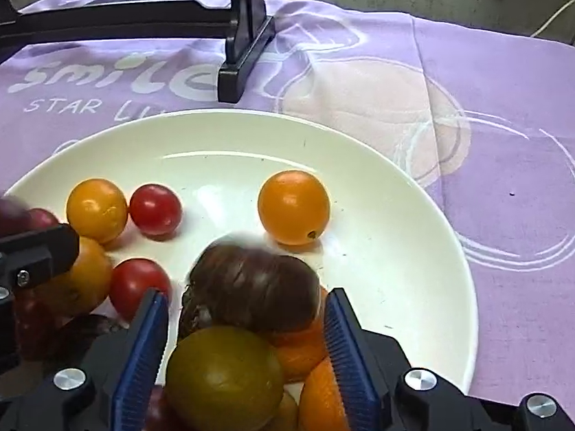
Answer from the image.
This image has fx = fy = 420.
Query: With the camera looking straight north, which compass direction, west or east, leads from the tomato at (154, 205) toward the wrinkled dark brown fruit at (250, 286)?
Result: east
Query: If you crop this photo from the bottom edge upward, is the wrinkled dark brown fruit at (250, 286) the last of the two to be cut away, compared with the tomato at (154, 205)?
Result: no
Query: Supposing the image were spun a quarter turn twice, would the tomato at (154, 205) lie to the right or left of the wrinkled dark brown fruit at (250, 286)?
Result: right
